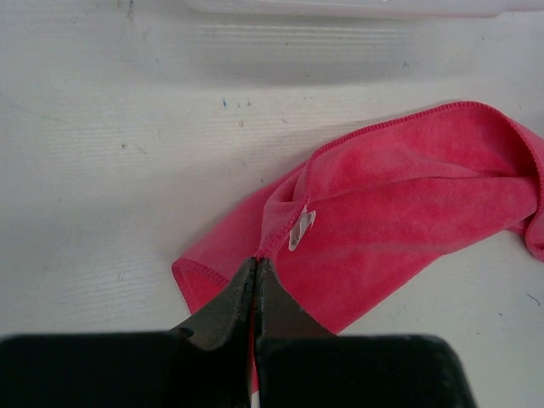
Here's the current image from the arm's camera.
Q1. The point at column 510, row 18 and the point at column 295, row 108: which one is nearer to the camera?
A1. the point at column 295, row 108

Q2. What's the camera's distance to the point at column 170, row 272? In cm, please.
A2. 24.5 cm

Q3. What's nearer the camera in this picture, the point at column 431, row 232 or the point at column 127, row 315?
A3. the point at column 127, row 315

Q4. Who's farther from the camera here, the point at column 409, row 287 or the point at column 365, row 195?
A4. the point at column 409, row 287

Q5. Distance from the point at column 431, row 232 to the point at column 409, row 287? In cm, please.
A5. 5.9 cm

